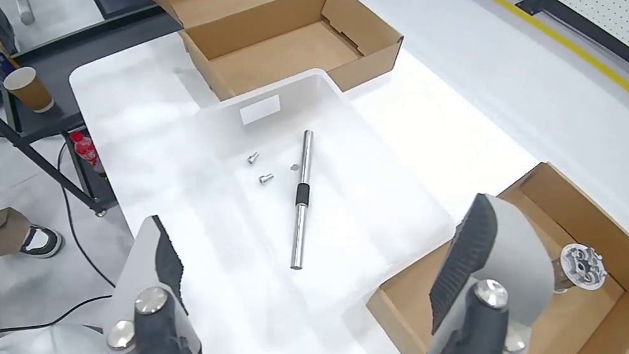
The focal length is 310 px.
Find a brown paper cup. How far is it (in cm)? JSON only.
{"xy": [29, 88], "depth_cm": 67.9}
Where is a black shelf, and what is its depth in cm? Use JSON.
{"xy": [52, 120], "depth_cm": 72.1}
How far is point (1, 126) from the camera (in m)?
0.661
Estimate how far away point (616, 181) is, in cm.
113.2
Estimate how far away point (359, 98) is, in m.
0.544
